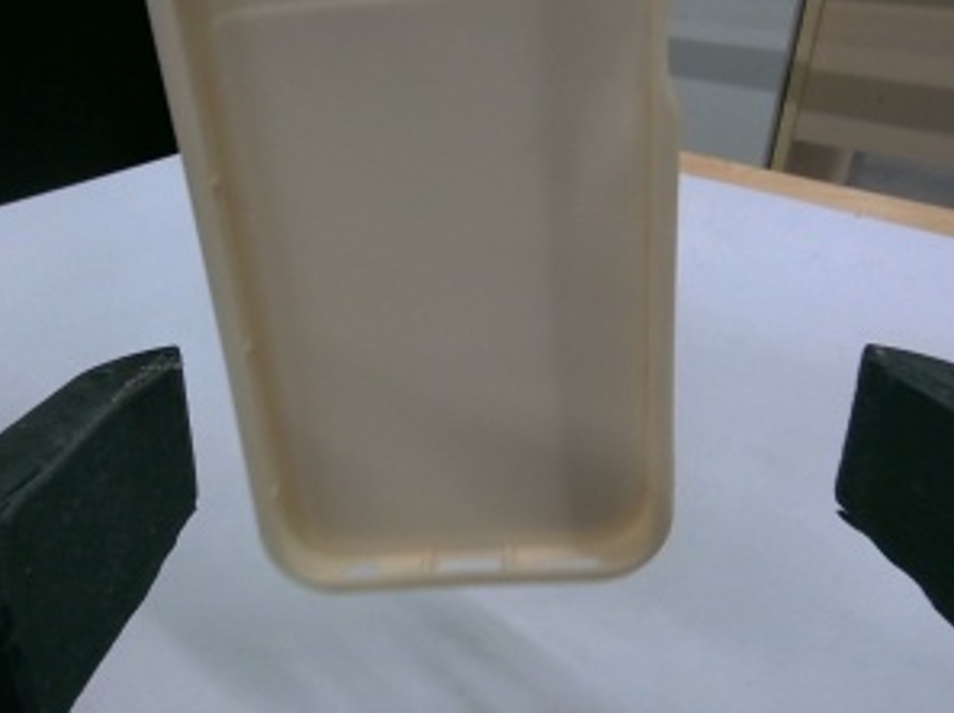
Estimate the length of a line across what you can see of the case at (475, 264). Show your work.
Physical size ~ 8.1 cm
Edges: (207, 264), (672, 264)
Size in the image = 672 - 207 = 465 px
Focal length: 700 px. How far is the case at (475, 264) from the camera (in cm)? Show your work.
Distance = focal length * physical size / size in the image = 700 * 8.1 / 465 = 12.2 cm
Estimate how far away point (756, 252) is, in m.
0.350
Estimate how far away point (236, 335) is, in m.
0.125
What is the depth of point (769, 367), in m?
0.268
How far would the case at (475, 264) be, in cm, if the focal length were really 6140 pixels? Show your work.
Distance = focal length * physical size / size in the image = 6140 * 8.1 / 465 = 107.0 cm
